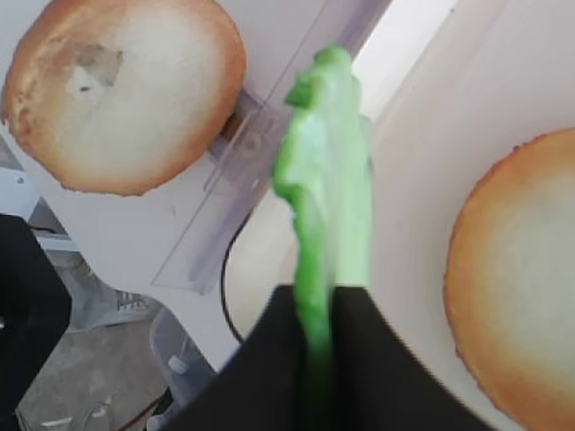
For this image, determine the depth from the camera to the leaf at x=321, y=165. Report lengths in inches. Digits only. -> 4.3
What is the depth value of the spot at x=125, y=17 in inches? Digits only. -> 9.1
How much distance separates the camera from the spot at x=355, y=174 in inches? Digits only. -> 5.5
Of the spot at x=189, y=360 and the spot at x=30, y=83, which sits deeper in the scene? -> spot at x=189, y=360
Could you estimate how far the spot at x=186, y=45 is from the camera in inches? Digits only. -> 10.0
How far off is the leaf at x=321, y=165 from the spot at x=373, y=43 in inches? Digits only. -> 5.4
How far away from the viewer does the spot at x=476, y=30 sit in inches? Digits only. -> 9.1
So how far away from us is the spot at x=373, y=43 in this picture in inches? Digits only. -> 9.1
